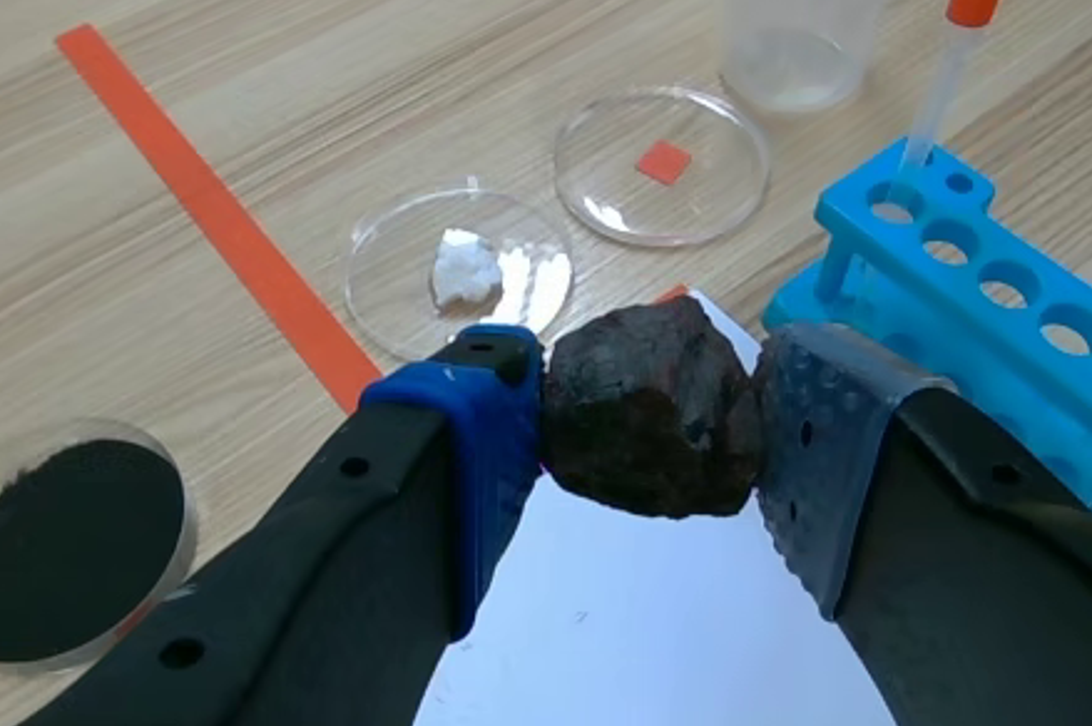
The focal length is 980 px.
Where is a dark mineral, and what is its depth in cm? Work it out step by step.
Location: (650, 408)
Opposite edges: (543, 406), (757, 406)
Apparent size = 757 - 543 = 214 px
Physical size ~ 3.2 cm
Distance = focal length * physical size / apparent size = 980 * 3.2 / 214 = 14.7 cm
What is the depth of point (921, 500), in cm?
10.9
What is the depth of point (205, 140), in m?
0.444
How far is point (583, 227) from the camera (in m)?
0.408
